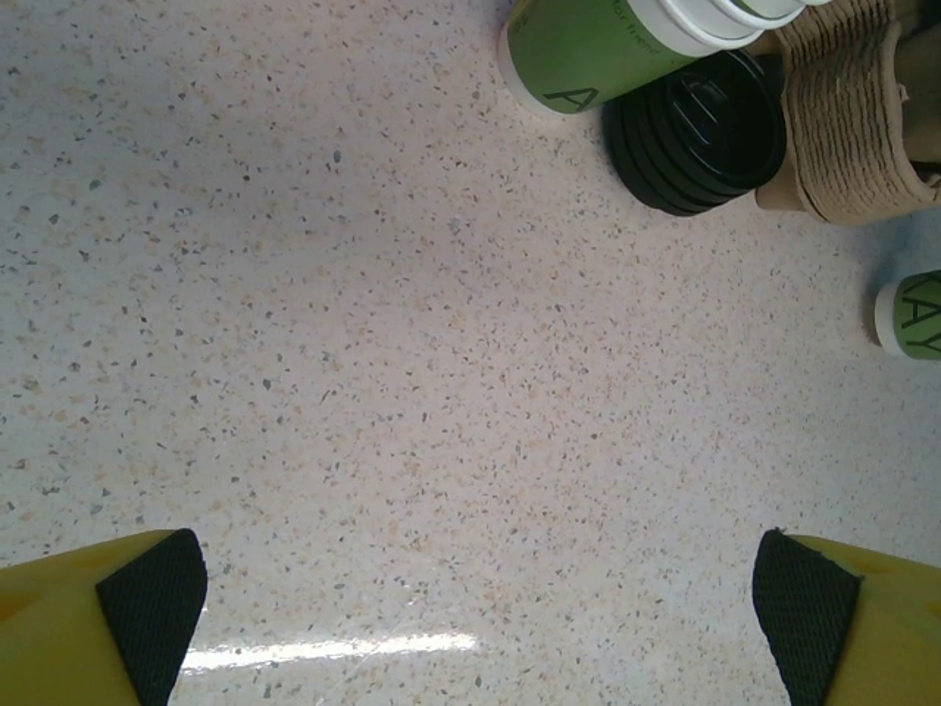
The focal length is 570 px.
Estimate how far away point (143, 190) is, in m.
0.218
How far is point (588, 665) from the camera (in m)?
0.309
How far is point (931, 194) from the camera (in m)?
0.320
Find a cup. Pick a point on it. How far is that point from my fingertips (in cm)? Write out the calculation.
Where the fingertips would meet: pixel (478, 562), depth: about 9.3 cm
Cup: pixel (909, 302), depth: about 43.4 cm
Forward = object depth - fingertip depth = 43.4 - 9.3 = 34.1 cm
Right of the fingertips: about 33.5 cm
Down from the fingertips: about -7.2 cm
Distance = sqrt(forward^2 + right^2 + down^2) = sqrt(34.1^2 + 33.5^2 + (-7.2)^2) = 48.3 cm
